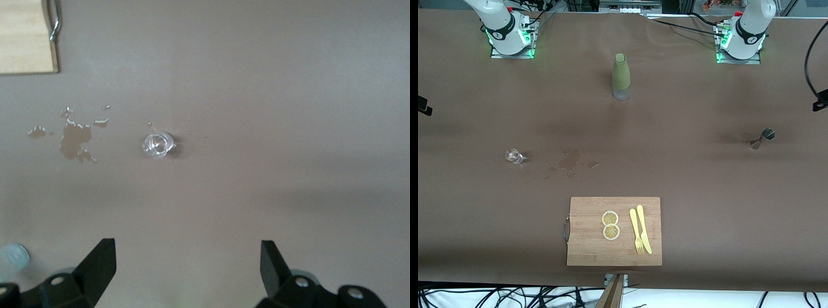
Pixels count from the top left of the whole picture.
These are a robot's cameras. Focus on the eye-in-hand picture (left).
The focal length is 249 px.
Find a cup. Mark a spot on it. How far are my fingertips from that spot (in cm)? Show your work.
Where the fingertips would meet: at (190, 245), depth ~ 16.4 cm
Cup: at (158, 145), depth ~ 54.3 cm
Forward = object depth - fingertip depth = 54.3 - 16.4 = 37.9 cm
Right of the fingertips ~ -9.4 cm
Down from the fingertips ~ -8.0 cm
Distance = sqrt(forward**2 + right**2 + down**2) = sqrt(37.9**2 + (-9.4)**2 + (-8.0)**2) = 39.9 cm
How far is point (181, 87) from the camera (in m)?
0.51
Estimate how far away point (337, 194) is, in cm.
53.1
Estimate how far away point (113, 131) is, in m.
0.55
